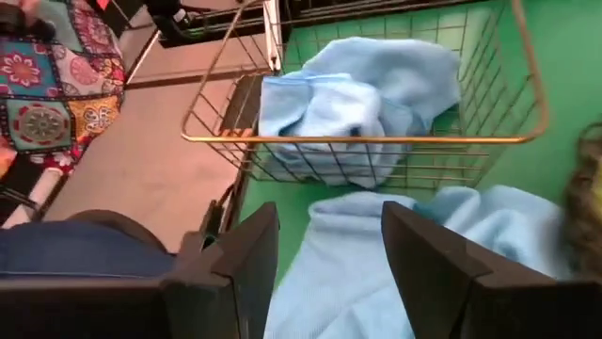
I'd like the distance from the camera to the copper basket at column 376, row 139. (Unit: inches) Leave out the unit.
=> 9.4
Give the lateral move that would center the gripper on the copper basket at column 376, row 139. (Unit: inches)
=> right: 1.9
